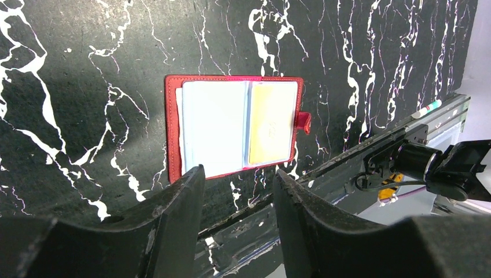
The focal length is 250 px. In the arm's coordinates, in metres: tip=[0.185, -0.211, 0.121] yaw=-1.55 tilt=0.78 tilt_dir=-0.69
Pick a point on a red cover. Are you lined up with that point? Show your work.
Red cover: pixel (174, 80)
Where the gripper would land, going straight down: (178, 131)
Error right in the picture ≈ 0.001 m
Error up in the picture ≈ 0.046 m
Picture right, in the arm's axes = (cos(yaw), sin(yaw)) = (cos(-1.55), sin(-1.55)) = (0.021, -1.000)
Picture up, in the arm's axes = (-sin(yaw), cos(yaw)) = (1.000, 0.021)
Move = error right × picture right + error up × picture up = 0.001 × (0.021, -1.000) + 0.046 × (1.000, 0.021) = (0.046, 0.000) m
New position = tip + move = (0.185, -0.211) + (0.046, 0.000) = (0.231, -0.211) m
Distance to move = √(0.046² + 0.000²) = 0.046 m
Lined up (within 0.02 m)? 0.046 ≥ 0.02, so no
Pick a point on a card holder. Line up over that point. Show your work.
Card holder: pixel (258, 94)
Where the gripper would land, going straight down: (178, 131)
Error right in the picture ≈ 0.086 m
Error up in the picture ≈ 0.030 m
Picture right, in the arm's axes = (cos(yaw), sin(yaw)) = (cos(-1.55), sin(-1.55)) = (0.021, -1.000)
Picture up, in the arm's axes = (-sin(yaw), cos(yaw)) = (1.000, 0.021)
Move = error right × picture right + error up × picture up = 0.086 × (0.021, -1.000) + 0.030 × (1.000, 0.021) = (0.032, -0.085) m
New position = tip + move = (0.185, -0.211) + (0.032, -0.085) = (0.217, -0.296) m
Distance to move = √(0.032² + (-0.085)²) = 0.091 m
Lined up before moving (within 0.02 m)? 0.091 ≥ 0.02, so no
